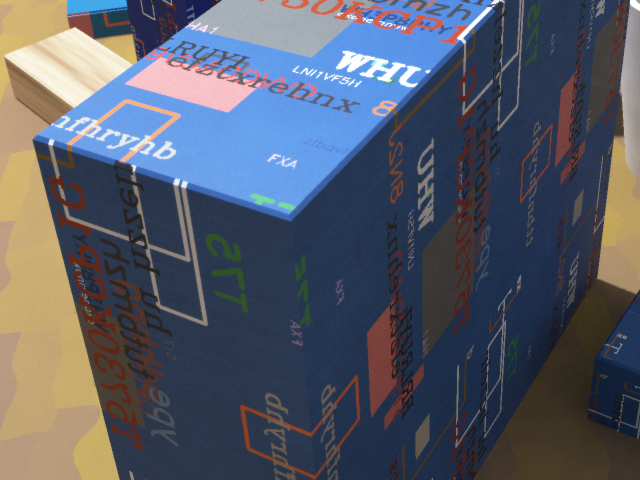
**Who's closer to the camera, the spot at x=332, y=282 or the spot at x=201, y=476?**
the spot at x=332, y=282

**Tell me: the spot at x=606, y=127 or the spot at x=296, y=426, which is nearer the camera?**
the spot at x=296, y=426

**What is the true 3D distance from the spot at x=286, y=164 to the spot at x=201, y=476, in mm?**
90 millimeters

